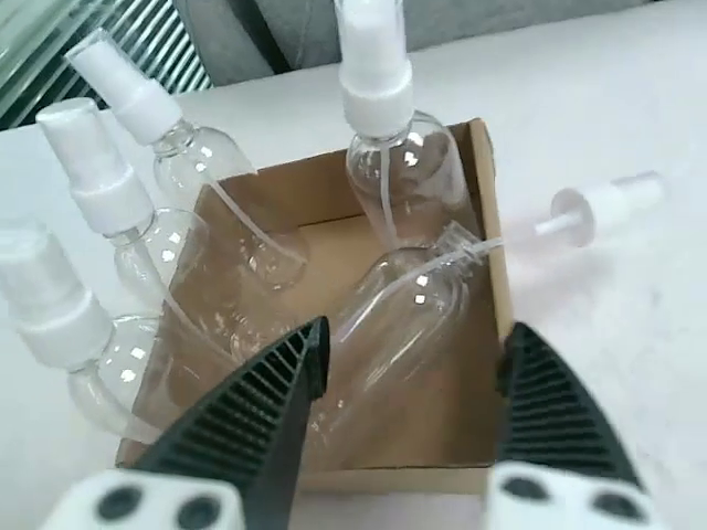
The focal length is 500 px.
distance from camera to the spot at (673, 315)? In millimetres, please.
Approx. 205 millimetres.
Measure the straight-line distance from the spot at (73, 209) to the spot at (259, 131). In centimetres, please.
Approx. 16.8 centimetres.
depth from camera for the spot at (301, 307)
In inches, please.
Approx. 10.7 inches.
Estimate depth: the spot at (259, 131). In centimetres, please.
Approx. 38.3 centimetres.
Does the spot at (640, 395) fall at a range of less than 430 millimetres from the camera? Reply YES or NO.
YES.
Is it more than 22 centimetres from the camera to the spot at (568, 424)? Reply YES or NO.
NO.
